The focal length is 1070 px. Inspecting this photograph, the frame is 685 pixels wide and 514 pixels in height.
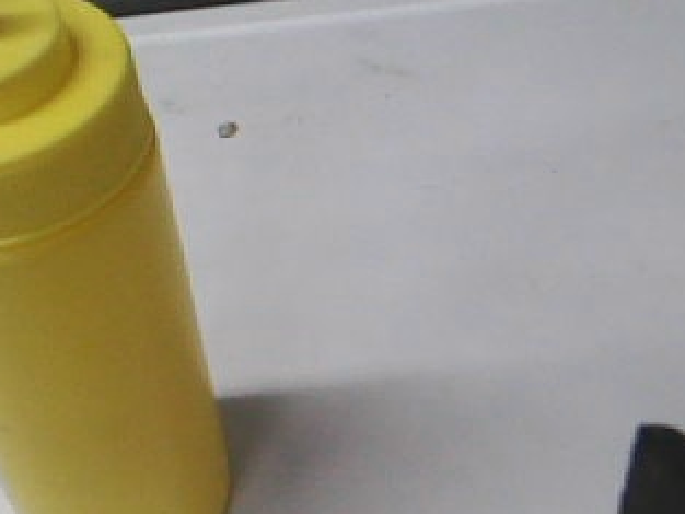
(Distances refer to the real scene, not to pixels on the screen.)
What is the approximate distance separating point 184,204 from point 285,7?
0.450ft

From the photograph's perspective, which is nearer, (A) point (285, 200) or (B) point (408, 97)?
(A) point (285, 200)

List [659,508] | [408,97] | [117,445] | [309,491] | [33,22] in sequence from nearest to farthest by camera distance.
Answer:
[659,508] → [33,22] → [117,445] → [309,491] → [408,97]

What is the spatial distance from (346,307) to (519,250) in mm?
67

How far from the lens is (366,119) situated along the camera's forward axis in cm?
45.4

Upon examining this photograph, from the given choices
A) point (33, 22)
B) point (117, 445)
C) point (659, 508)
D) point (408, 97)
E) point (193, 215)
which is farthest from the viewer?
point (408, 97)

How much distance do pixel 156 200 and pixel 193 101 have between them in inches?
9.68

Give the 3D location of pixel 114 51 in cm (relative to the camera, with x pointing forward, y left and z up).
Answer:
(21.2, 4.5, 4.1)

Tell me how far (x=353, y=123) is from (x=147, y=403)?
0.22m

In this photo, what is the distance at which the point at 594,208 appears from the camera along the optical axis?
16.15 inches

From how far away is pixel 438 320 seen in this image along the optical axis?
37.7cm

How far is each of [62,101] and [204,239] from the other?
21.0cm

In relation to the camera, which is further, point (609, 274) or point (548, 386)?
point (609, 274)

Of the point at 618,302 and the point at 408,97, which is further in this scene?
the point at 408,97

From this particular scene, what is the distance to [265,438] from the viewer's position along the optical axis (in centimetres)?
34.6

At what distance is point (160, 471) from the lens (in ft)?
0.90

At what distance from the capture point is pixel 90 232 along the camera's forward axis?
211mm

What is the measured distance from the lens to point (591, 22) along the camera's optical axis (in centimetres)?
49.1

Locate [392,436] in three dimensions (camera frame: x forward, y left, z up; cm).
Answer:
(34.5, -1.6, -5.7)

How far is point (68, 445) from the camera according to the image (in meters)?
0.25

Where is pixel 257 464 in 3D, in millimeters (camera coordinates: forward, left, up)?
(339, 27, -65)

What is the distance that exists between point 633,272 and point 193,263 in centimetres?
15.8

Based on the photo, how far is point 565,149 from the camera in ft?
1.43
